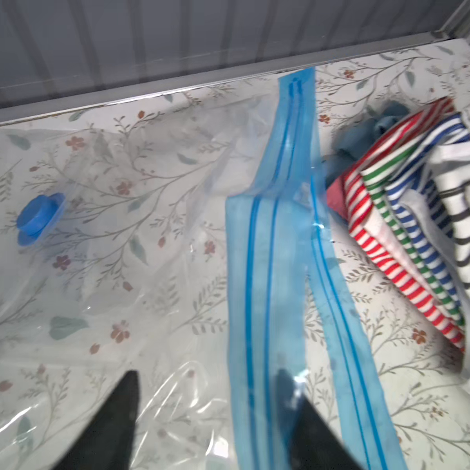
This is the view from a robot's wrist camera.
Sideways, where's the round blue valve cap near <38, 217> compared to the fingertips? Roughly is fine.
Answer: Measured sideways from the fingers, the position of the round blue valve cap near <38, 217> is 14 cm to the left.
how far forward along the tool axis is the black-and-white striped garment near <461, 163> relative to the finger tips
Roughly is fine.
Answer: For the fingertips to be even with the black-and-white striped garment near <461, 163>, the arm must advance 16 cm.
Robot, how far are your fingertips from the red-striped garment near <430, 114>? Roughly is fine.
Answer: The distance separating the red-striped garment near <430, 114> from the fingertips is 34 cm.
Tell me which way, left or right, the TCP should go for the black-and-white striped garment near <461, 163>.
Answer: Relative to the gripper, the black-and-white striped garment near <461, 163> is on the right.
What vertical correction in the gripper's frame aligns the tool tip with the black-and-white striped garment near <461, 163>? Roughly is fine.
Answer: The up/down move of the end effector in its own frame that lines it up with the black-and-white striped garment near <461, 163> is 4 cm up.
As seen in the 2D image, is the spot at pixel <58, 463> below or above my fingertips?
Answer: The spot at pixel <58, 463> appears below the fingertips in the 2D image.
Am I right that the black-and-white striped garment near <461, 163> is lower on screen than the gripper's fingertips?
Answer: No.
